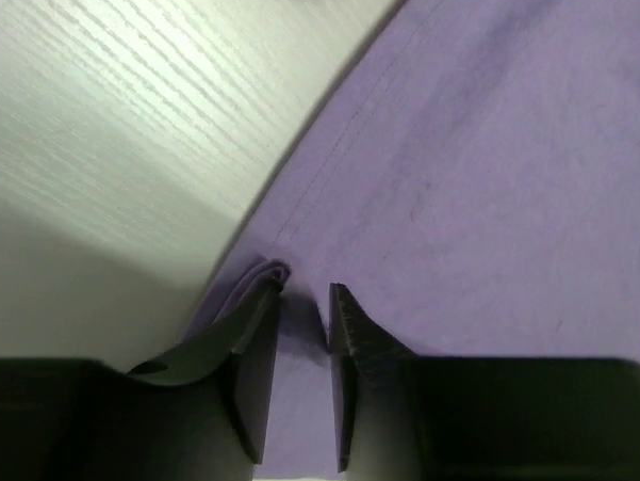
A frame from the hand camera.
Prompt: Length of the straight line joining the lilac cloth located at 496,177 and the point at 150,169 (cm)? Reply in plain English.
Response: Going straight from the lilac cloth located at 496,177 to the point at 150,169 covers 18.5 centimeters.

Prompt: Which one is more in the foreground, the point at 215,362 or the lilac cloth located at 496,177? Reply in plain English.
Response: Of the point at 215,362 and the lilac cloth located at 496,177, the one in front from the camera's view is the point at 215,362.

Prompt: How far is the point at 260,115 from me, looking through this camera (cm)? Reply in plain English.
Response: The camera is separated from the point at 260,115 by 13.7 centimeters.

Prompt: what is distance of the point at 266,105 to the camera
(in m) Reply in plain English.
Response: From where the picture was taken, the point at 266,105 is about 0.138 meters away.

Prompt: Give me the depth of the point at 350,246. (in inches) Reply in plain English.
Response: The camera is separated from the point at 350,246 by 7.0 inches.

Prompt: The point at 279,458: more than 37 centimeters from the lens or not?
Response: no

